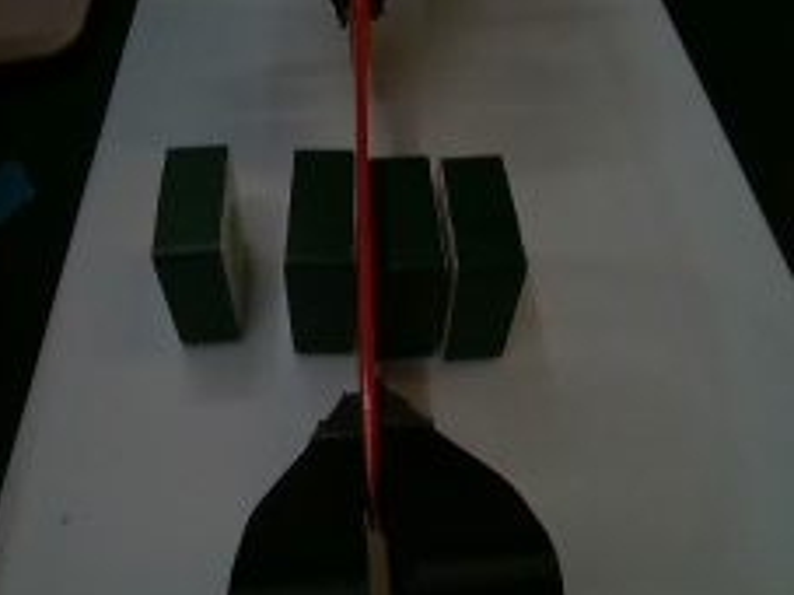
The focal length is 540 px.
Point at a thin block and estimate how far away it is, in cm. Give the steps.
Location: (484, 260)
Edges: (458, 259), (524, 257)
Apparent size = √((524 − 458)² + (259 − 257)²) = 66 px
Actual size ≈ 1.8 cm
Distance from the camera = focal length × actual size / apparent size = 540 × 1.8 / 66 = 14.7 cm
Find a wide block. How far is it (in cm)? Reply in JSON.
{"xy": [407, 253], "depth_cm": 14.5}
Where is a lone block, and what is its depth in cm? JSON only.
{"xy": [201, 250], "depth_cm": 14.8}
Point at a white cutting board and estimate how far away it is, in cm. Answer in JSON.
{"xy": [110, 407], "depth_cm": 16.8}
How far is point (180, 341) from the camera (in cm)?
17.2
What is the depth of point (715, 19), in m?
0.254
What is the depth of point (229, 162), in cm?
16.4
